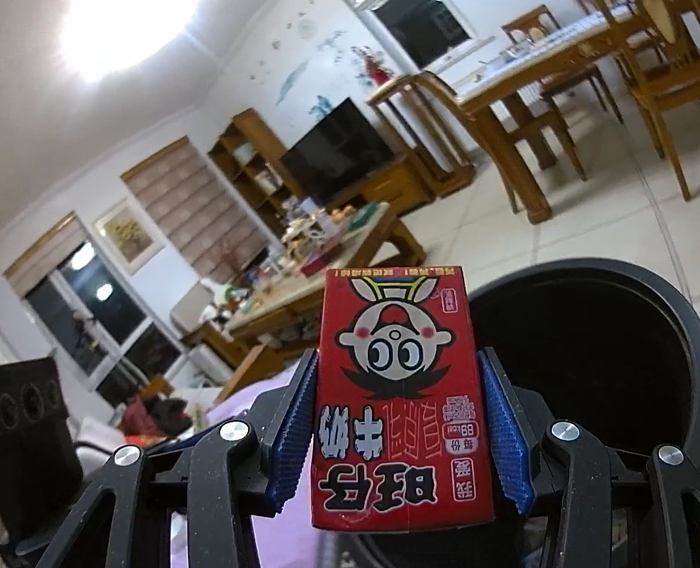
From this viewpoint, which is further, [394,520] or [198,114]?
[198,114]

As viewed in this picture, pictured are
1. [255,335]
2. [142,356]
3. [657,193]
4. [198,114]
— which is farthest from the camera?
[198,114]

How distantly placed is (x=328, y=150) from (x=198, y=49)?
194.2 cm

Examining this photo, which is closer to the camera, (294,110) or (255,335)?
(255,335)

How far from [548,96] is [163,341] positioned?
167.77 inches

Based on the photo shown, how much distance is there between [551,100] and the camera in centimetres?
209.9

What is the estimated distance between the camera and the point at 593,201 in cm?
164.4

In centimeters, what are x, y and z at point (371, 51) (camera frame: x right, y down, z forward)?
(14.4, -215.4, 301.0)

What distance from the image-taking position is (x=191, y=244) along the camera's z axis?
4.204m

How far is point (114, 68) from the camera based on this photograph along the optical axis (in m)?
2.442

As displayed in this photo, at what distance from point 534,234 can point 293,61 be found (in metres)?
3.324

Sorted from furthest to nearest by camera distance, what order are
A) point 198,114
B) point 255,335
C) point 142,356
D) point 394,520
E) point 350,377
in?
1. point 198,114
2. point 142,356
3. point 255,335
4. point 350,377
5. point 394,520

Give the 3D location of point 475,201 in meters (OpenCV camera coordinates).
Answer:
(0.964, -0.639, 2.741)

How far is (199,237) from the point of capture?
4.299 meters

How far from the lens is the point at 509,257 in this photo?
6.070 ft

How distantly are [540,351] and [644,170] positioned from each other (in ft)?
6.288

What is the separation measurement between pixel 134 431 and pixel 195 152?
3.954 meters

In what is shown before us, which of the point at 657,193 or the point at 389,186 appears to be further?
the point at 389,186

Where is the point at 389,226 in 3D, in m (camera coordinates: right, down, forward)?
(0.250, -0.370, 2.384)

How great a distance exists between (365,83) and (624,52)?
2971 mm

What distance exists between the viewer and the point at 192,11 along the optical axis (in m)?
2.548

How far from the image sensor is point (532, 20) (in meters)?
2.251

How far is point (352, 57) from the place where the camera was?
336.2 cm
